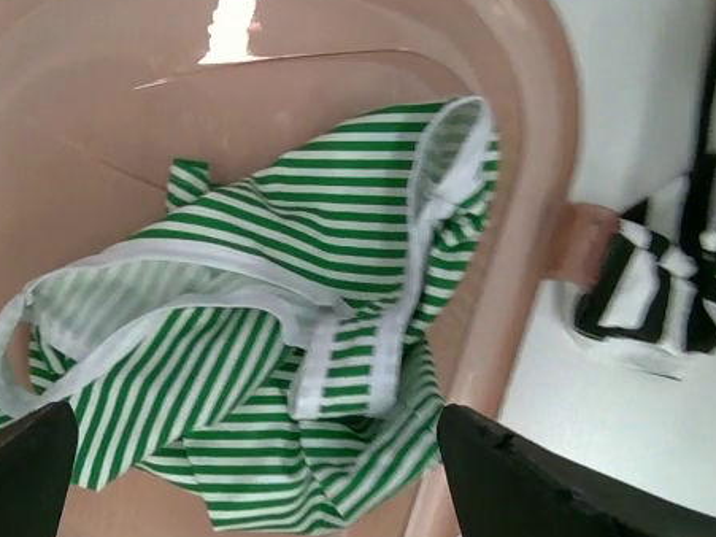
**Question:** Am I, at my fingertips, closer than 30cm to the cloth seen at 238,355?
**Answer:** Yes

